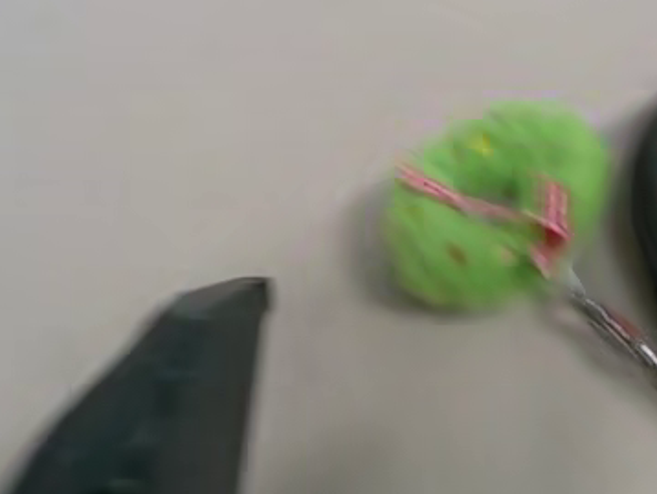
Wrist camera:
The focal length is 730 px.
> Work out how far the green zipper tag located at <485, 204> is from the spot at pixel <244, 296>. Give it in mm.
About 110 mm apart.
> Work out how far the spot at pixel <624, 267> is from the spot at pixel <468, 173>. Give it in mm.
About 52 mm apart.
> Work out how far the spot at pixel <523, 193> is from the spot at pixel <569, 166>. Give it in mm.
About 15 mm apart.
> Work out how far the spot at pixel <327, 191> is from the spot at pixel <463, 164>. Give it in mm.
About 45 mm apart.
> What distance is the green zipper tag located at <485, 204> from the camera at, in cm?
19.0 cm.
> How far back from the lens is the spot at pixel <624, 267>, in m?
I'd say 0.197 m.
